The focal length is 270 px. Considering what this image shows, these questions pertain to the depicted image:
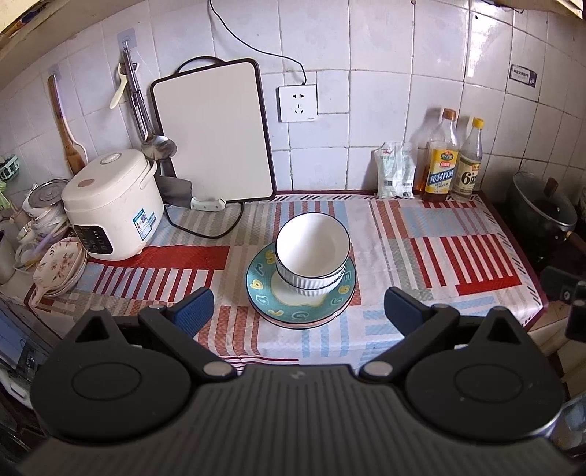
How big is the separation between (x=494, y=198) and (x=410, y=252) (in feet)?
1.592

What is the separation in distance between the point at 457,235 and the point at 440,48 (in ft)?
1.509

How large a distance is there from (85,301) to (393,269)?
71.2 cm

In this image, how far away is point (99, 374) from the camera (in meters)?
0.047

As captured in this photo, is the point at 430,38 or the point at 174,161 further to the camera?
the point at 174,161

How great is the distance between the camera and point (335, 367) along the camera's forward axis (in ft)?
0.201

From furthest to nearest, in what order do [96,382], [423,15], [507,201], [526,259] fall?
[507,201] → [526,259] → [423,15] → [96,382]

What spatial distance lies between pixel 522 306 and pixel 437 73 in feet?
1.866

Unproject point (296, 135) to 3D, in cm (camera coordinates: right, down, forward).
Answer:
(0.2, -22.4, 65.4)

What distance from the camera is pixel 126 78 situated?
499 millimetres

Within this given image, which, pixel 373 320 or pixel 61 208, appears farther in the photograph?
pixel 61 208

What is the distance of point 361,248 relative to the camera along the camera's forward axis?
0.584 metres

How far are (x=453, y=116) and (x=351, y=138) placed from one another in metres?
0.271

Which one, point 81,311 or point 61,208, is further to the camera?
point 61,208

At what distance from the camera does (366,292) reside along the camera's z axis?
499 millimetres

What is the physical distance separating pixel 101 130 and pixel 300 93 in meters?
0.575

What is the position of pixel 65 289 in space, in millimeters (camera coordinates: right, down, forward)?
(-579, 161, 492)

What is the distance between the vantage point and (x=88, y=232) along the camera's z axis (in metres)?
0.496

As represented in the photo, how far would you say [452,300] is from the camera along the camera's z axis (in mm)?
459

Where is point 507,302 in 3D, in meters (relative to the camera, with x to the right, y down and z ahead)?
(0.447, 0.162, 0.433)

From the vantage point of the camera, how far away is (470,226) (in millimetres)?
611

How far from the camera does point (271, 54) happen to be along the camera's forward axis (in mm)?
515

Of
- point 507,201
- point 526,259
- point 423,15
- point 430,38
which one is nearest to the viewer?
point 423,15
